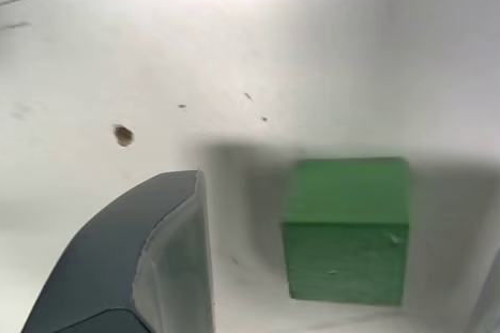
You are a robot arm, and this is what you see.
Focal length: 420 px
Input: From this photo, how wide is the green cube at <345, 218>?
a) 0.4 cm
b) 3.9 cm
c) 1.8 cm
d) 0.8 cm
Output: b
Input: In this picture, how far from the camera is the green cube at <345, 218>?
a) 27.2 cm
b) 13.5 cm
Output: b
